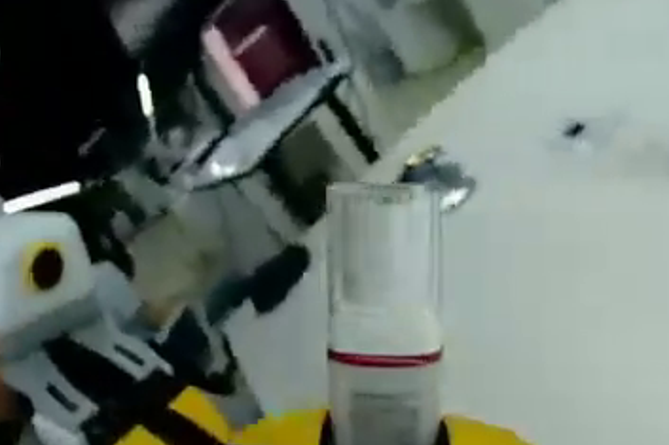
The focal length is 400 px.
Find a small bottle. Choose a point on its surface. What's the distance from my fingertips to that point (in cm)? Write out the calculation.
Where the fingertips would meet: at (422, 396), depth: about 12.8 cm
Small bottle: at (387, 336), depth: about 9.1 cm
Forward = object depth - fingertip depth = 9.1 - 12.8 = -3.7 cm
Right of the fingertips: about -1.2 cm
Down from the fingertips: about -3.1 cm
Total distance = sqrt(forward^2 + right^2 + down^2) = sqrt((-3.7)^2 + (-1.2)^2 + (-3.1)^2) = 5.0 cm
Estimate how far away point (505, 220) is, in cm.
33.2
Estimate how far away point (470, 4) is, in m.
2.49
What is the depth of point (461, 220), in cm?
37.0
